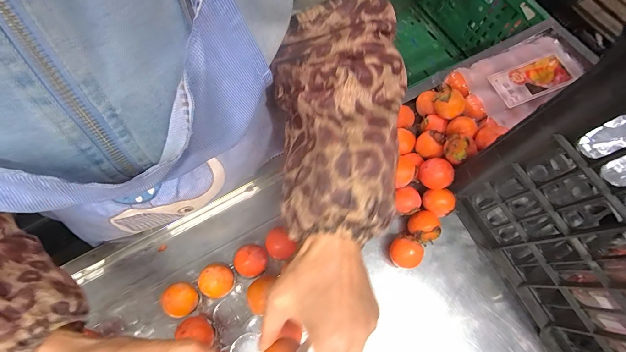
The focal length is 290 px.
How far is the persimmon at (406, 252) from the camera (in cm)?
39.2
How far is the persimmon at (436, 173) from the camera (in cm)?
39.6
